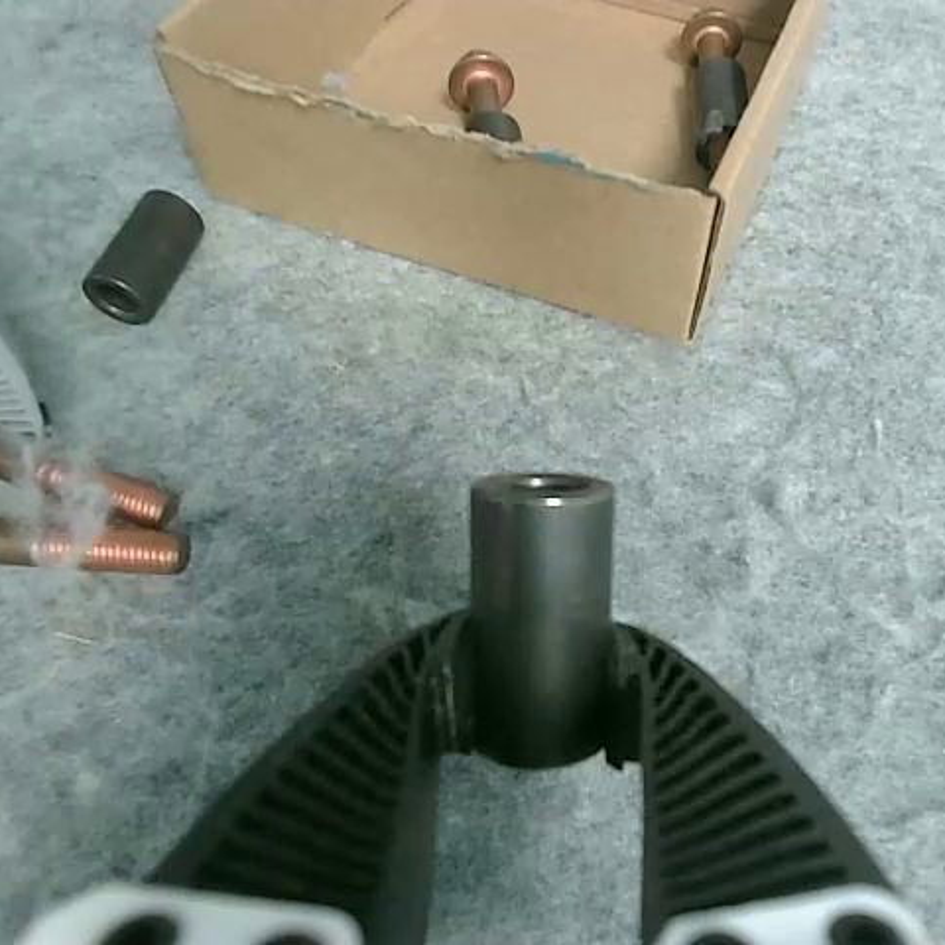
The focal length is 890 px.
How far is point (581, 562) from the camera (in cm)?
11.9
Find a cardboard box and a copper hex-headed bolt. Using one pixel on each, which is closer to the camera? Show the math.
Cardboard box: at (321, 123), depth ≈ 22.0 cm
Copper hex-headed bolt: at (479, 83), depth ≈ 27.5 cm
Comparison: 22.0 < 27.5
Closer: cardboard box
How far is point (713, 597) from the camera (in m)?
0.197
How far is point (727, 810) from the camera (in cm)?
8.9
